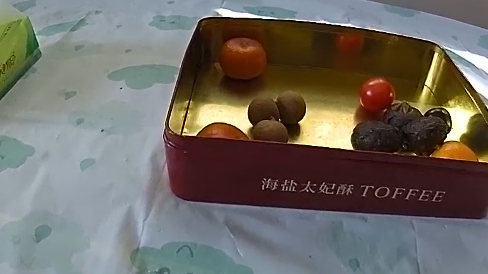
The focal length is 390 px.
Which side of centre, right or left, is the only one the red tomato at (376, 91) is present in? Answer: right
Seen from behind a backlit sign showing this photo, does the orange fruit at (243, 57) appear to the right or left of the red tomato at (376, 91)? Answer: right
